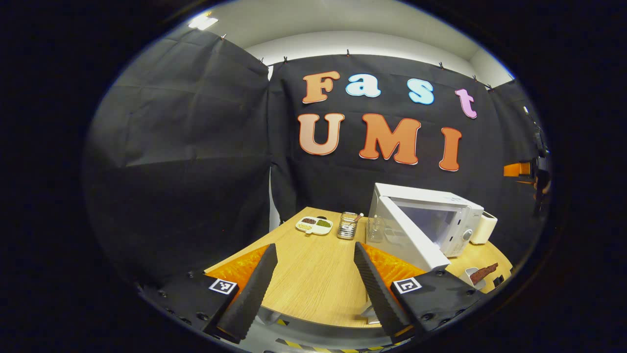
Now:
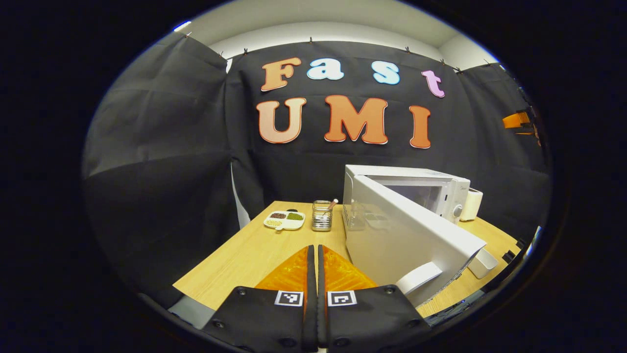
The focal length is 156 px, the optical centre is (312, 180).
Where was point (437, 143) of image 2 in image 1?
[465, 166]
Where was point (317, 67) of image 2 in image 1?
[355, 83]
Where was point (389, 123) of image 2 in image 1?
[420, 145]
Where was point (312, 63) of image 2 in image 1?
[351, 79]
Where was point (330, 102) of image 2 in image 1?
[367, 120]
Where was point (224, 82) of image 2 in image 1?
[267, 89]
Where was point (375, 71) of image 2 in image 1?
[410, 90]
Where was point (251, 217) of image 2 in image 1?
[282, 219]
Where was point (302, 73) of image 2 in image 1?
[341, 88]
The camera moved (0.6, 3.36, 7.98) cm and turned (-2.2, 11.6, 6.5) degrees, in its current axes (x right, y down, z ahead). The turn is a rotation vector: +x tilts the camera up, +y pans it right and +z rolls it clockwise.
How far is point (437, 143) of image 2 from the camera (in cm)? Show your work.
Same point in image 1: (465, 166)
Lens distortion: too large to triangulate
Estimated depth ≈ 75.8 cm
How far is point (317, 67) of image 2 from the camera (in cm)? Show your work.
Same point in image 1: (355, 83)
Lens distortion: too large to triangulate
Estimated depth ≈ 76.4 cm
